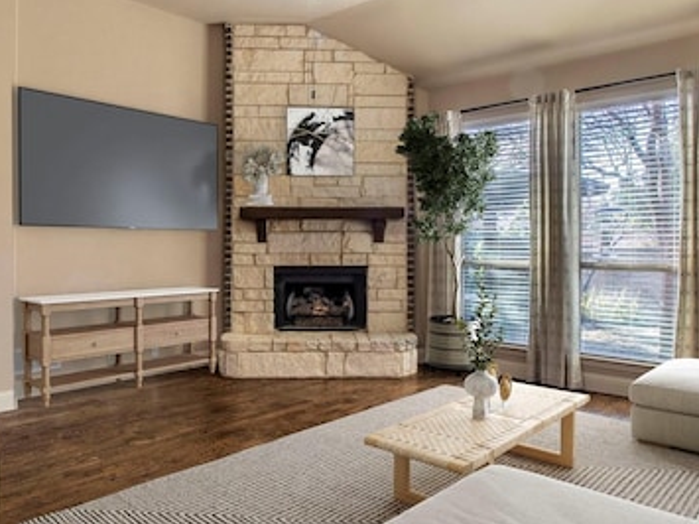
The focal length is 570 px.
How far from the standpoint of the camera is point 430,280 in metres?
5.79

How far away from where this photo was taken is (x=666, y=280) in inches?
178

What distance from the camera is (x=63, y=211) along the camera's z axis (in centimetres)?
426

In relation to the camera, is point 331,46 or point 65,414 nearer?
point 65,414

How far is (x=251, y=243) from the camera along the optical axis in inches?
209

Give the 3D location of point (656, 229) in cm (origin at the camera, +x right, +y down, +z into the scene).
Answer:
(236, -25, 455)

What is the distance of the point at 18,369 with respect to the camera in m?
4.19

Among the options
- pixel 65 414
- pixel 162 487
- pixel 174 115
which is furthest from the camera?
pixel 174 115

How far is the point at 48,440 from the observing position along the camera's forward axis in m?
3.34

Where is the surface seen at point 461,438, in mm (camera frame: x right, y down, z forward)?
(470, 750, 2477)

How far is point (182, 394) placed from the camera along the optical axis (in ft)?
14.3

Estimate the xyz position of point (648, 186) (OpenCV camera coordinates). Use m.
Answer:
(2.31, -0.59, 4.57)

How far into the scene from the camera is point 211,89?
5.36 meters

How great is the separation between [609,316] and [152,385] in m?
3.78

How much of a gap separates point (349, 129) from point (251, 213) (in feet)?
4.12

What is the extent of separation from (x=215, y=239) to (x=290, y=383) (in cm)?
160

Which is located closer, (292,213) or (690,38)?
(690,38)

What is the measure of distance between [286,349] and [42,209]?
88.3 inches

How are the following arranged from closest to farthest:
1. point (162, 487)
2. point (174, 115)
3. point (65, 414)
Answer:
1. point (162, 487)
2. point (65, 414)
3. point (174, 115)

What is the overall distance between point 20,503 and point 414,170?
3845mm

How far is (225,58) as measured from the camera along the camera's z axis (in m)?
5.27

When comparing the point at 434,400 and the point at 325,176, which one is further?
the point at 325,176

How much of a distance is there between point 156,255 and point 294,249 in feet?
4.13
